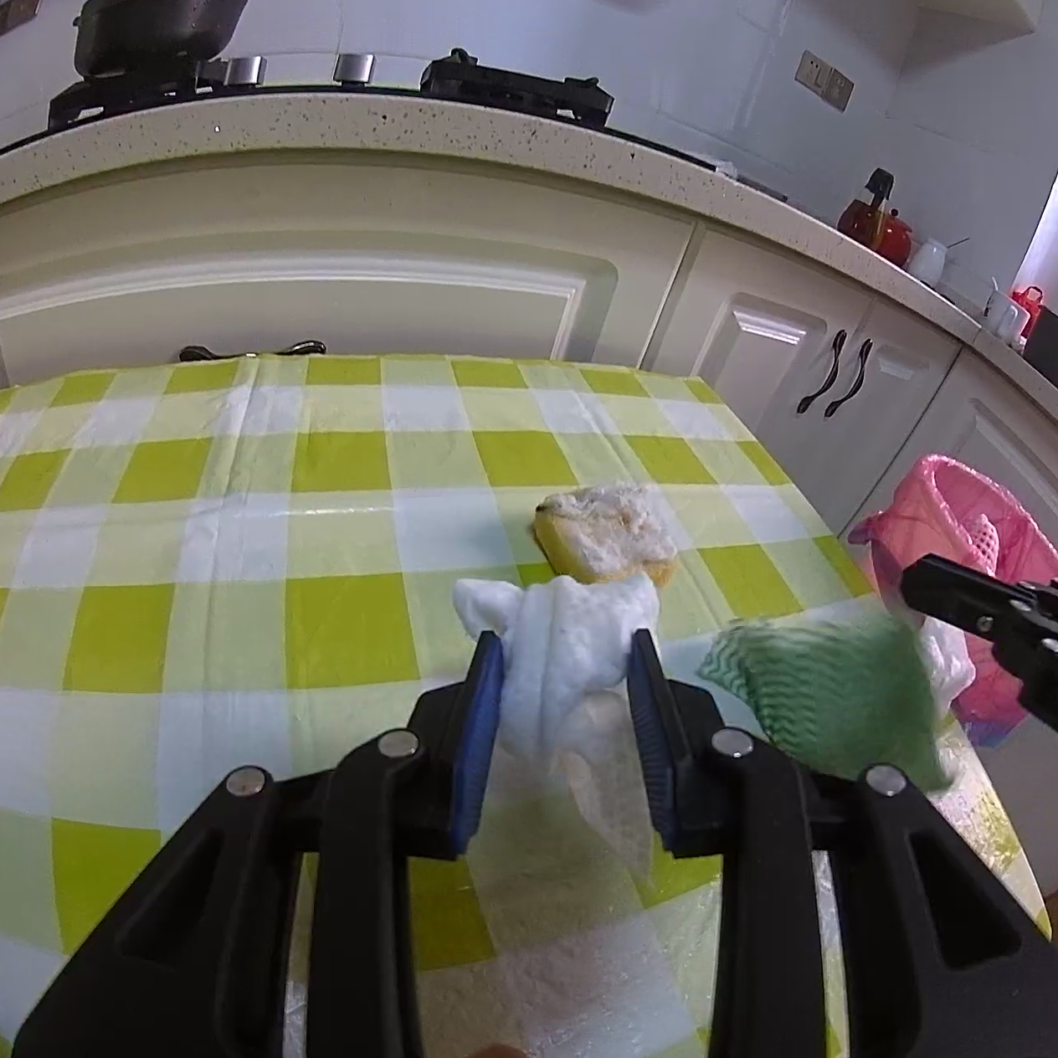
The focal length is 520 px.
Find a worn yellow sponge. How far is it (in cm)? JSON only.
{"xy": [598, 534], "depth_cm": 25.3}
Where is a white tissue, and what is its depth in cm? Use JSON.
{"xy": [566, 636], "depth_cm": 11.7}
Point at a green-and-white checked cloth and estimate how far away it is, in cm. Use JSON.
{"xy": [166, 576], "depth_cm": 19.1}
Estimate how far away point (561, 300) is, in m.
0.424
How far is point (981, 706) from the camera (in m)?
0.281
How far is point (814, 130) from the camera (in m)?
0.839
